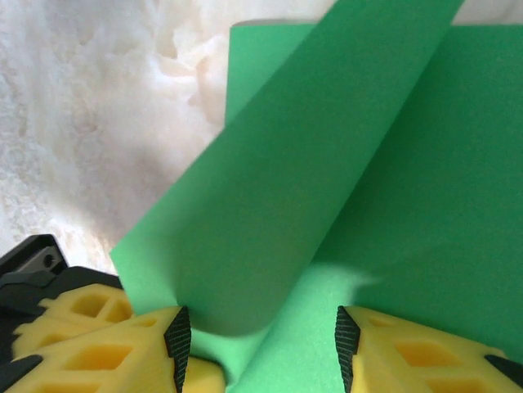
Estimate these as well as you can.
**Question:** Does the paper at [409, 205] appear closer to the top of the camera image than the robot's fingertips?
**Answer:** yes

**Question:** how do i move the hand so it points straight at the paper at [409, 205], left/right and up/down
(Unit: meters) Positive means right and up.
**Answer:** +0.035, +0.038

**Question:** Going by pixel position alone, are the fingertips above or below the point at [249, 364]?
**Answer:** above

